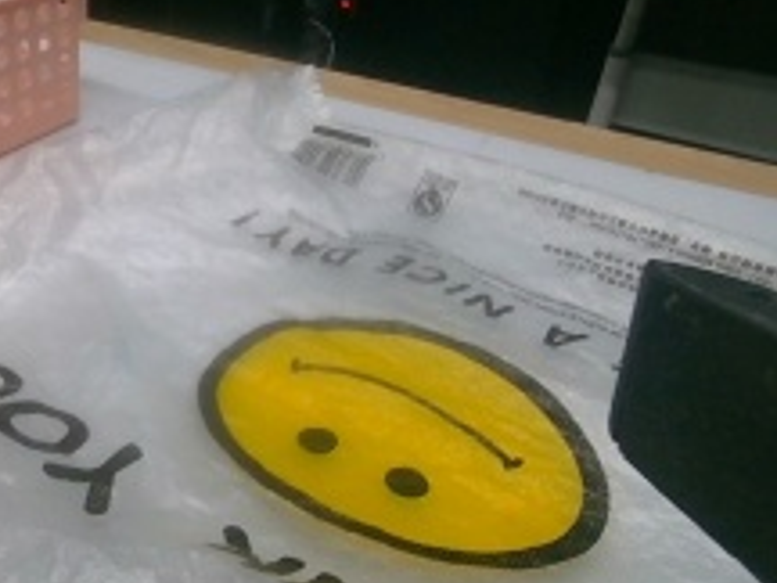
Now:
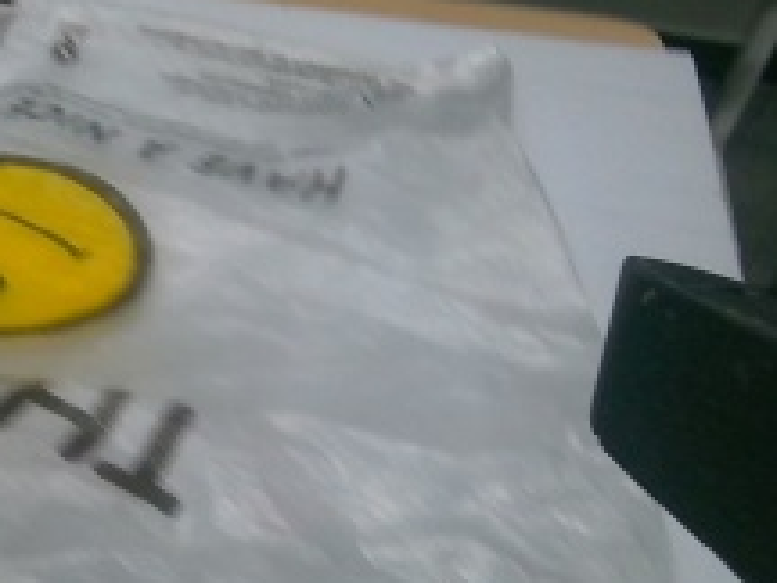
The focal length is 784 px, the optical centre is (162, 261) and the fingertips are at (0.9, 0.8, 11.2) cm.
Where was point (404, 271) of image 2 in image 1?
out of view
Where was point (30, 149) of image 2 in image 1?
[418, 317]
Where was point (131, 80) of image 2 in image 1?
[509, 246]
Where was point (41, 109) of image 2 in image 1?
[421, 270]
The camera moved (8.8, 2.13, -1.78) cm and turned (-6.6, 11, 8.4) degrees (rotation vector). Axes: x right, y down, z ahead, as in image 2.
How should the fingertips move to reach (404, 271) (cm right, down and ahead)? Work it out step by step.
Same point in image 1: out of view, so can't triangulate
Estimated depth ≈ 25.5 cm
Right of the camera = (x - centre x) × depth / focal length = (404 - 162) × 25.5 / 784 = 7.9 cm
Down from the camera = (y - centre y) × depth / focal length = (271 - 261) × 25.5 / 784 = 0.3 cm
From the fingertips = (right, down, depth) - fingertips = (7.9, 0.3, 25.5) - (0.9, 0.8, 11.2) = (7.0, -0.5, 14.3) cm
Would the fingertips close on that exact spot? no
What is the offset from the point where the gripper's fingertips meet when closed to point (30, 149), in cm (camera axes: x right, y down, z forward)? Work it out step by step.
Same point in image 1: (418, 317)
Lens distortion: small
Corrected for the turn = (418, 317) rotated by (6.6, -11, -8.4) degrees = (259, 200)
Shift in x = 259 - 30 = 229 px
Pixels from centre = 259 - 162 = 97 px
Depth = (focal length × move right - pixels from centre × move ahead) / shift = (784 × 8.8 - 97 × (-1.78)) / 229 = (6899.2 - (-172.66)) / 229 = 7071.86 / 229 = 30.9 cm
Right of the camera = (x - centre x) × depth / focal length = (30 - 162) × 30.9 / 784 = -5.2 cm
Down from the camera = (y - centre y) × depth / focal length = (149 - 261) × 30.9 / 784 = -4.4 cm
From the fingertips = (right, down, depth) - fingertips = (-5.2, -4.4, 30.9) - (0.9, 0.8, 11.2) = (-6.1, -5.2, 19.7) cm
Would the fingertips close on that exact spot? no
